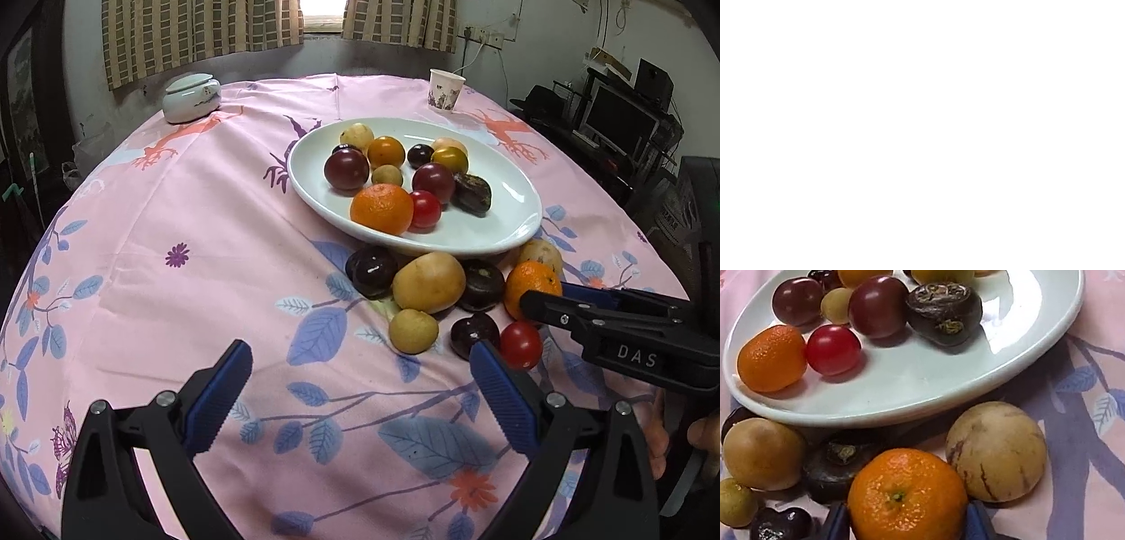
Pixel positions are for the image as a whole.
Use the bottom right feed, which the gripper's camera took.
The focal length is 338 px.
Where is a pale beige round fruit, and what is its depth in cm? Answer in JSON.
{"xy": [997, 452], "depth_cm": 12.0}
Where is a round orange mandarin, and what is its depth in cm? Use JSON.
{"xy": [907, 509], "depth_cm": 11.1}
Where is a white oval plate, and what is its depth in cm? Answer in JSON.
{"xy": [1029, 331], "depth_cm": 17.9}
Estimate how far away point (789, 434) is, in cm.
15.5
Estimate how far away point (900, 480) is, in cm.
11.6
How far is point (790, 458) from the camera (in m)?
0.152
